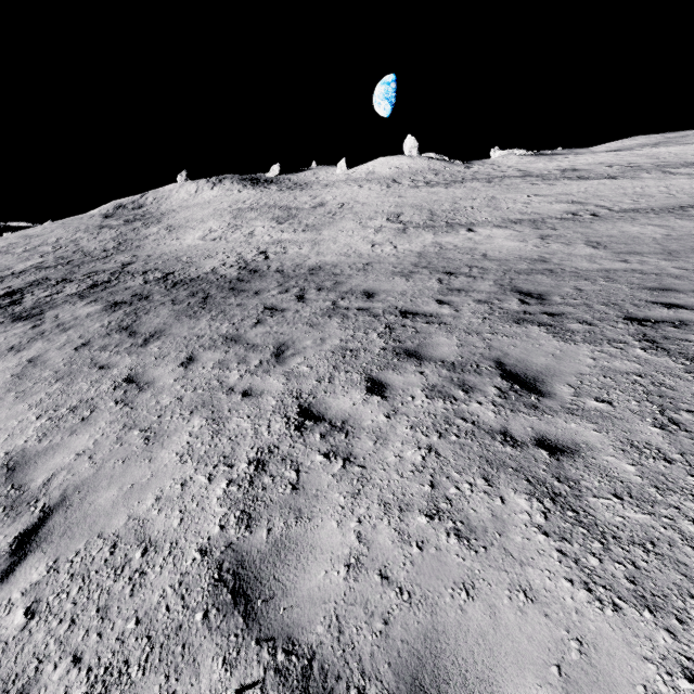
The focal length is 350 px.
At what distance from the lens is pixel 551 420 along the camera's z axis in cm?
387

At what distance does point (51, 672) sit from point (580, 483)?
4249 millimetres

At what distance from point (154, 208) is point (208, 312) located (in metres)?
57.8

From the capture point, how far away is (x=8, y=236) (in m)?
47.3

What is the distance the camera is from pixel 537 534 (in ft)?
8.80

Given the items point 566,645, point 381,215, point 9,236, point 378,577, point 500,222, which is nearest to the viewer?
point 566,645

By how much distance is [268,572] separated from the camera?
274 centimetres

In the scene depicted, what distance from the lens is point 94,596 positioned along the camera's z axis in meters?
2.79

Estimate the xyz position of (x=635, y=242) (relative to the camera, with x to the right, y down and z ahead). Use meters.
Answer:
(9.61, -3.48, 11.54)

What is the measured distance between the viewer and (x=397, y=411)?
4.42 metres

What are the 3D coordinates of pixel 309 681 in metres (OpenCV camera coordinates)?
(-0.23, 2.01, 2.09)

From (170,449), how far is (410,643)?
350 cm

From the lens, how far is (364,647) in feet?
7.20

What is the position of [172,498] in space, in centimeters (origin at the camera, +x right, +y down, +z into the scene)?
(-182, 158, 363)

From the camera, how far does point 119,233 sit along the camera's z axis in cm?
3919

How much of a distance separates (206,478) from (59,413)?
3.81 m

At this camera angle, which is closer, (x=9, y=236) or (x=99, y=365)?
(x=99, y=365)

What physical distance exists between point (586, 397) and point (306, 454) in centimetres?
339

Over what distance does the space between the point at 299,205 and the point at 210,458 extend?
128 feet

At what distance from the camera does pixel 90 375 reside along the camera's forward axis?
23.2 feet

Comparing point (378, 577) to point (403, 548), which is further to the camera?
point (403, 548)

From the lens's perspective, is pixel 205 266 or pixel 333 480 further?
pixel 205 266

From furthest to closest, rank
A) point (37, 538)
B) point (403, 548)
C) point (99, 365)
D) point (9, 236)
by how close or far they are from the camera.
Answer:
1. point (9, 236)
2. point (99, 365)
3. point (37, 538)
4. point (403, 548)
